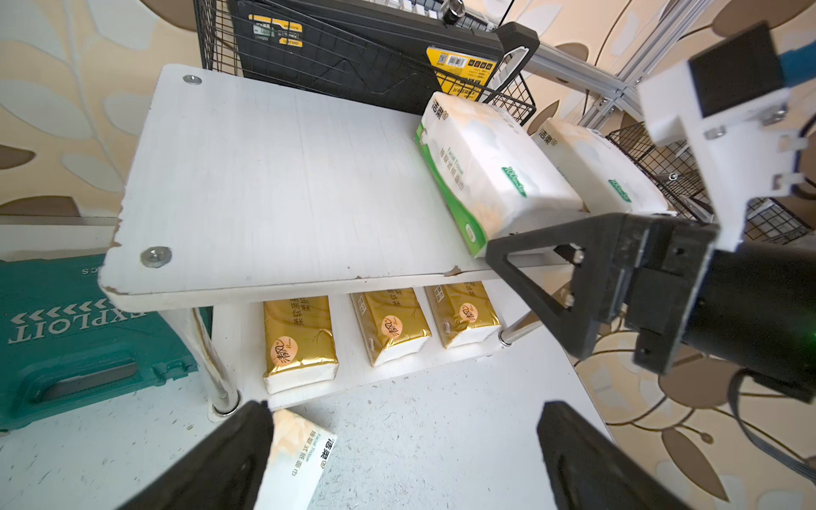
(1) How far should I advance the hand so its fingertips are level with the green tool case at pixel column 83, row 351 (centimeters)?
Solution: 18.6 centimeters
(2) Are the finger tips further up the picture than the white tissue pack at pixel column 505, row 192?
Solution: No
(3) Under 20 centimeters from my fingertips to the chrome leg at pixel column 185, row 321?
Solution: Yes
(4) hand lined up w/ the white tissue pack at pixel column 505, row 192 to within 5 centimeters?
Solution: No
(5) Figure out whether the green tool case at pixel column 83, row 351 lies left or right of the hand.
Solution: Left
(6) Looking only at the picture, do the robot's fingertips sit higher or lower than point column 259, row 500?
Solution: Higher
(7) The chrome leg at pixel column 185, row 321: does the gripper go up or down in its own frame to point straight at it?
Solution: Down
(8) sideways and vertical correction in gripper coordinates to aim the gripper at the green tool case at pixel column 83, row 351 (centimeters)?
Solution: 37.8 centimeters left, 15.7 centimeters down
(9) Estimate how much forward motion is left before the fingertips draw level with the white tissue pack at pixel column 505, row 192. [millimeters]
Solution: 123 millimeters
